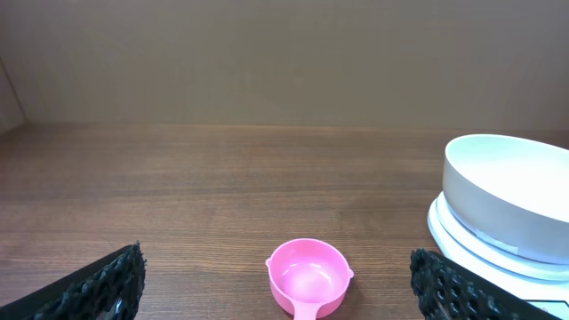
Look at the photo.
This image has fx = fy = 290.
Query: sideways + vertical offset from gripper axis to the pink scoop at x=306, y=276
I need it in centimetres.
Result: right 2 centimetres; down 16 centimetres
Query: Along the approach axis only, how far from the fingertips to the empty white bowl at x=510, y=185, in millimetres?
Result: 234 millimetres
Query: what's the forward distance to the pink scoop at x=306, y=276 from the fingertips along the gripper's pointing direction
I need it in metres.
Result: 0.14 metres
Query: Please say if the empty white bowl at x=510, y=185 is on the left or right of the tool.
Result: right
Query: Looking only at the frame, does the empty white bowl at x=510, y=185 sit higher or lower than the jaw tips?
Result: higher
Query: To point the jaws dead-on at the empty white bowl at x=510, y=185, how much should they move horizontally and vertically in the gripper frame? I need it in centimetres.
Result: right 28 centimetres; down 11 centimetres
